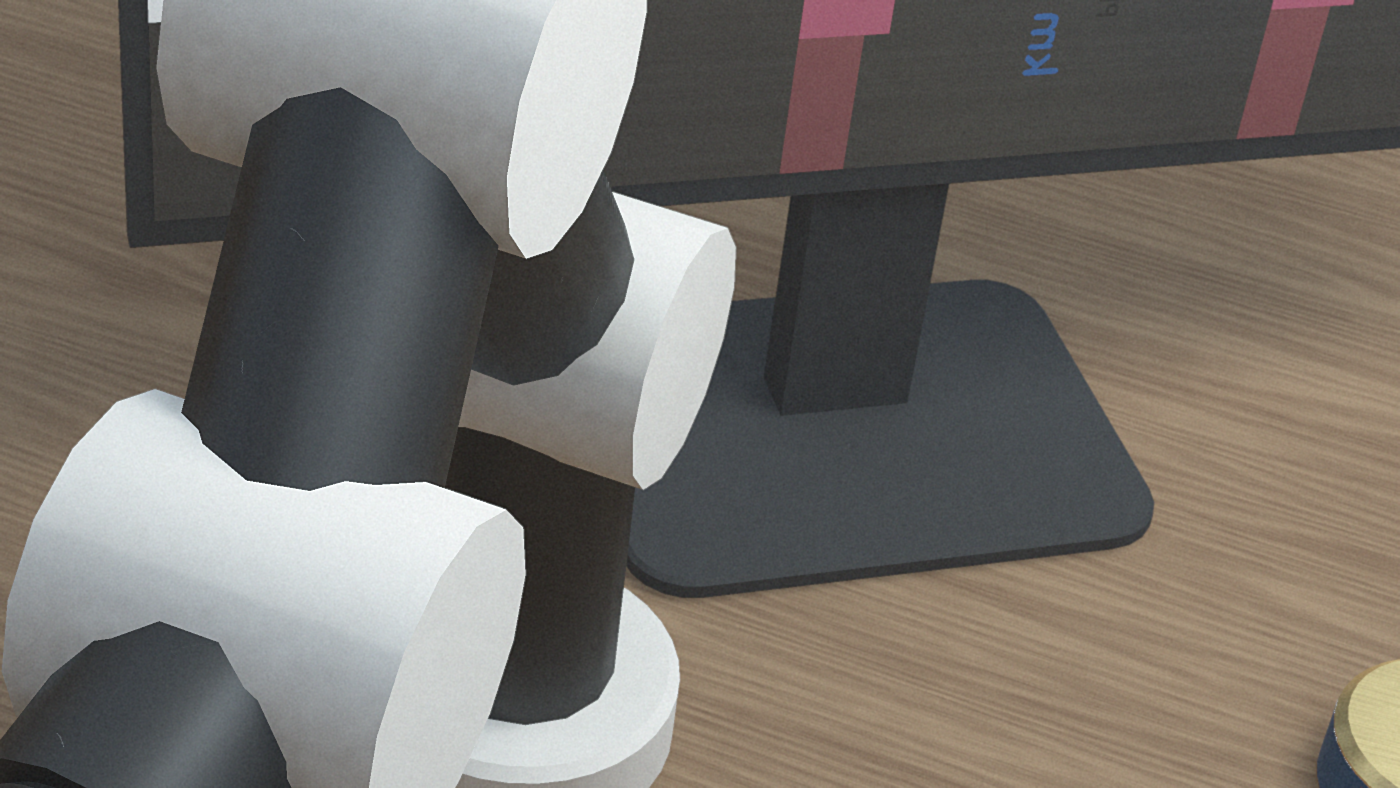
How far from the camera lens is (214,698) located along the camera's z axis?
0.602 metres

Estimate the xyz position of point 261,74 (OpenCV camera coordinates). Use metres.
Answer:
(-0.104, -0.076, 0.652)

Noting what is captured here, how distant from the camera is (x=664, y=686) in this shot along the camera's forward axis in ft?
3.151

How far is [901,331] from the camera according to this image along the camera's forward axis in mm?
1110

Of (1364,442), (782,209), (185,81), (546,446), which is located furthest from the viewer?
(782,209)

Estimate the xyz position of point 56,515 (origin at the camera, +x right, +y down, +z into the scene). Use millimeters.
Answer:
(-145, 27, 619)

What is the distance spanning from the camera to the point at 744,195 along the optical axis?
3.383 feet

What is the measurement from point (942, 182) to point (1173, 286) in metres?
0.222

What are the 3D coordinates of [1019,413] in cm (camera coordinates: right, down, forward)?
(13.2, 0.8, 113.9)

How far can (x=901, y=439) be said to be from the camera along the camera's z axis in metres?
1.118

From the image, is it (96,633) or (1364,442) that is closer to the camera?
(96,633)

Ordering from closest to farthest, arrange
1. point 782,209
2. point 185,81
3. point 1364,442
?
point 185,81, point 1364,442, point 782,209

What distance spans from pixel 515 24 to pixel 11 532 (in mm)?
480

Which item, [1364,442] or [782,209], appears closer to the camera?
[1364,442]

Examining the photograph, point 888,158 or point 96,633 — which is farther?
point 888,158

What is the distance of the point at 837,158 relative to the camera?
1.031 meters

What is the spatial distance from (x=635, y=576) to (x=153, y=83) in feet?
0.871

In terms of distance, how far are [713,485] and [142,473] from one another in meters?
0.480

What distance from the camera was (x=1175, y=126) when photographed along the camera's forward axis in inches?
41.97

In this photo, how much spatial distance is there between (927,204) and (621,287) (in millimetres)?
283

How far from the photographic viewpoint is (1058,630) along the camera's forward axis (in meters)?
1.054

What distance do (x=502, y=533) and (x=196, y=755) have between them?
9.0 cm

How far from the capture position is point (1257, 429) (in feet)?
3.814
